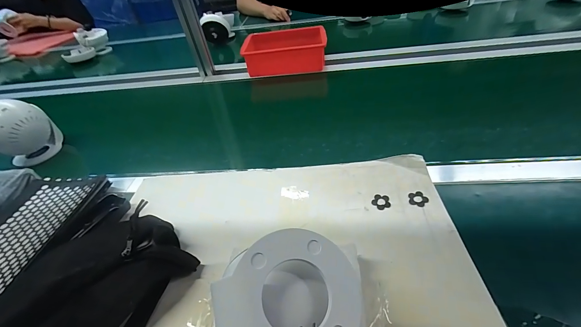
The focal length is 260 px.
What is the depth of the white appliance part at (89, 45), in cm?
102.9
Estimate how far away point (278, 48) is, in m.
0.76
